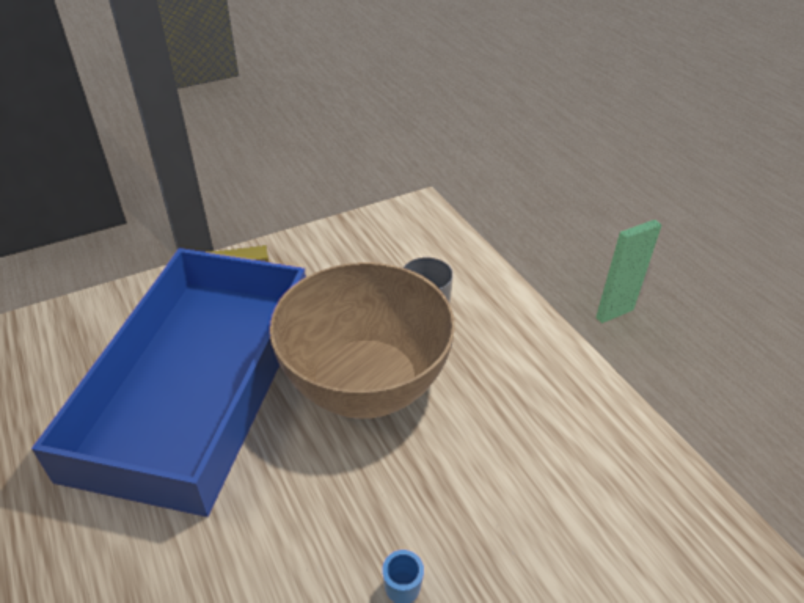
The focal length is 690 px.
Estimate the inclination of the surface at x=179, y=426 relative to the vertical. About 90 degrees.
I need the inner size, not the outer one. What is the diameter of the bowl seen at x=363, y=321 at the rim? About 8 inches.
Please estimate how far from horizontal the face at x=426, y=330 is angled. About 63 degrees.
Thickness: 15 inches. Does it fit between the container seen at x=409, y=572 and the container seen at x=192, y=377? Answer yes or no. No.
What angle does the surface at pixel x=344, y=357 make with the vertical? About 90 degrees.
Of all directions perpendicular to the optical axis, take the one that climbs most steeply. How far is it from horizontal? About 47 degrees.
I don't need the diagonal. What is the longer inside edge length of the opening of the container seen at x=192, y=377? About 13 inches.
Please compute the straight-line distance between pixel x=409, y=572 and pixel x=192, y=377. About 14 inches.
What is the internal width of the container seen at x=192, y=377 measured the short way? About 7 inches.
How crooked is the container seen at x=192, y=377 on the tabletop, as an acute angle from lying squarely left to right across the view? About 77 degrees.
